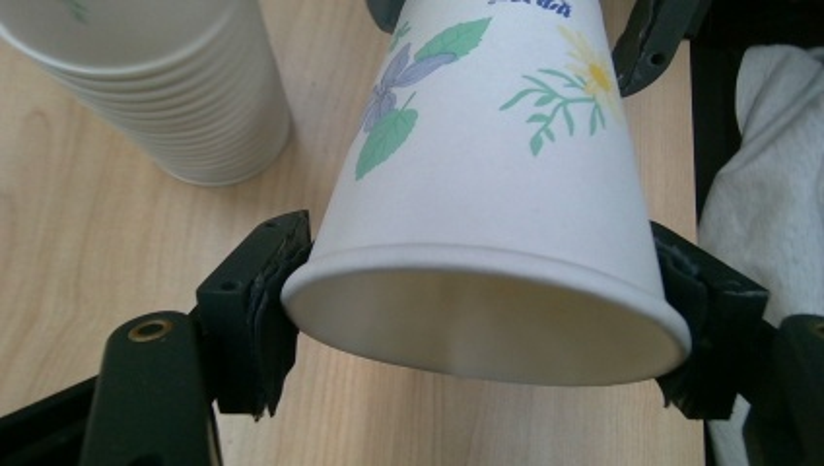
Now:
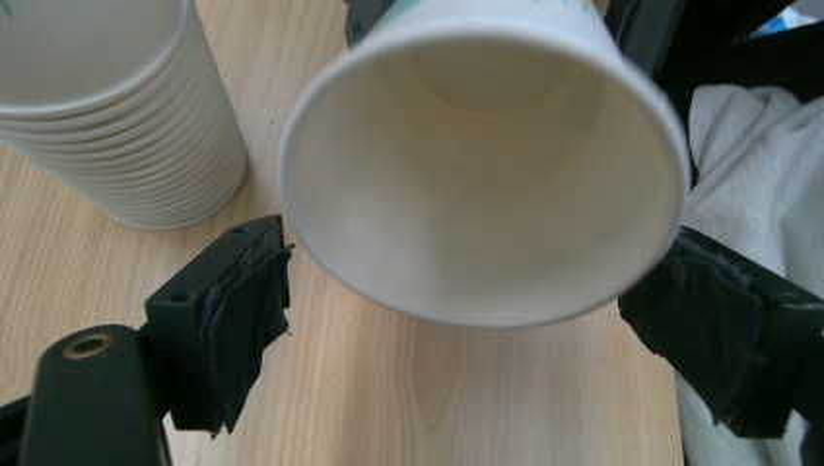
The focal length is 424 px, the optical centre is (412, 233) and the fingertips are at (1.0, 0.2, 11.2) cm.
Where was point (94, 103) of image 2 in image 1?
[148, 70]
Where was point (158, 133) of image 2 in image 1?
[208, 98]
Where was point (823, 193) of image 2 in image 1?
out of view
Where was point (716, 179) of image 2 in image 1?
[760, 146]
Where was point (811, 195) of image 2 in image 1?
out of view
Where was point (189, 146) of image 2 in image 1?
[240, 107]
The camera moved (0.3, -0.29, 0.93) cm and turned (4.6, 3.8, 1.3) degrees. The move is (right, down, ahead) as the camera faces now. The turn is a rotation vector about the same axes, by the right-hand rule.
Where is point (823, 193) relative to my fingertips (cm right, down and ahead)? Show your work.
Same point in image 1: out of view, so can't triangulate
Estimated depth ≈ 23.6 cm
Right of the camera ≈ 23.1 cm
Down from the camera ≈ -2.3 cm
From the fingertips = (right, down, depth) - fingertips = (23.1, -2.3, 23.6) - (1.0, 0.2, 11.2) = (22.1, -2.5, 12.4) cm
Between the fingers? no
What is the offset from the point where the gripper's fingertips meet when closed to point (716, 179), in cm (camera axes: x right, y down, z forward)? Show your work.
Same point in image 1: (760, 146)
Lens distortion: small
Without the rotation = (760, 146) rotated by (-4.6, -3.8, -1.3) degrees = (710, 177)
Parallax in x = 710 - 716 = -6 px, too small to triangulate
Estimated depth ≈ 24.8 cm
Right of the camera ≈ 18.0 cm
Down from the camera ≈ -3.2 cm
From the fingertips = (right, down, depth) - fingertips = (18.0, -3.2, 24.8) - (1.0, 0.2, 11.2) = (17.0, -3.4, 13.6) cm
Between the fingers? no
